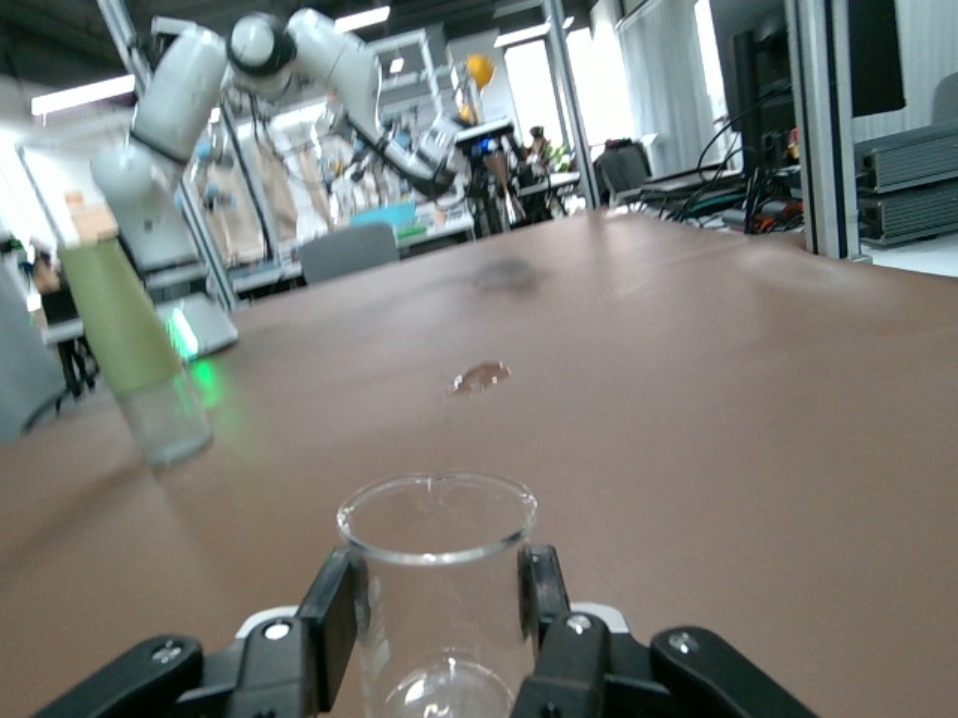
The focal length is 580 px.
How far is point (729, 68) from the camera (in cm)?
123.6
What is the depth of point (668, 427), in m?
0.413
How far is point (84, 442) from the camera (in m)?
0.785
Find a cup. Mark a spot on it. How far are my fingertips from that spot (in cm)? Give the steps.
Where the fingertips would meet: at (444, 572), depth ≈ 16.4 cm
Cup: at (437, 539), depth ≈ 16.5 cm
Forward = object depth - fingertip depth = 16.5 - 16.4 = 0.1 cm
Right of the fingertips ≈ -0.2 cm
Down from the fingertips ≈ -0.9 cm
Straight-line distance = √(forward² + right² + down²) = √(0.1² + (-0.2)² + (-0.9)²) = 0.9 cm
